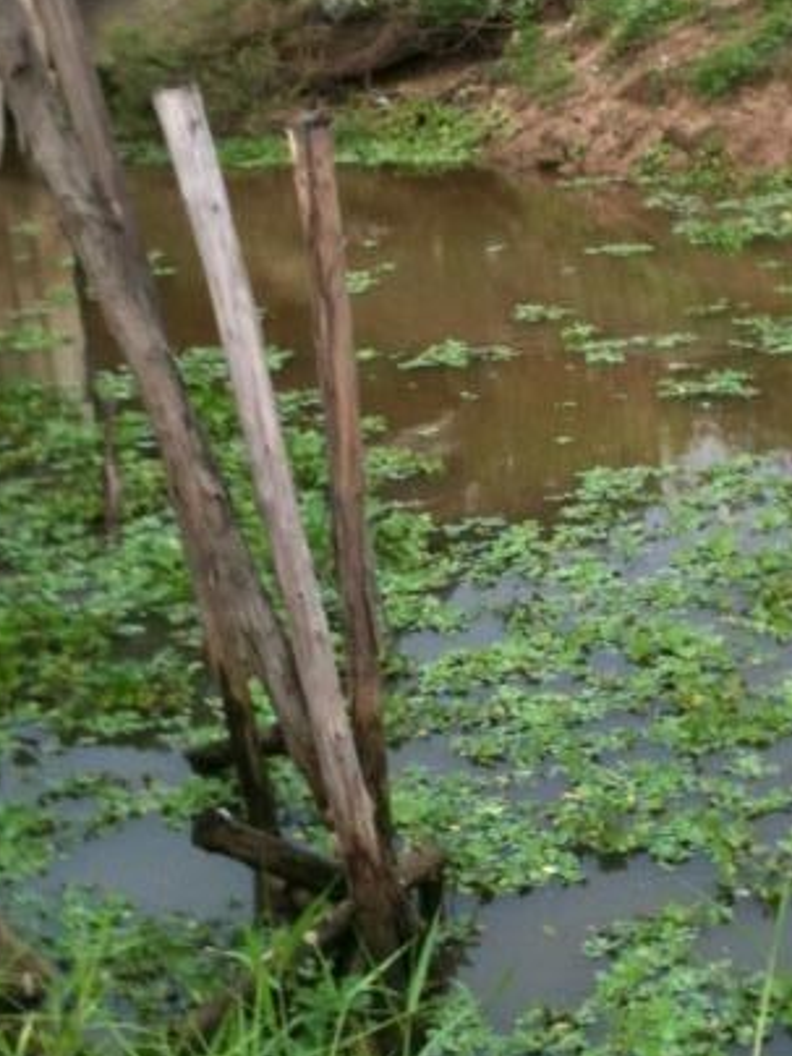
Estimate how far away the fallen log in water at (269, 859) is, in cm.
443.8
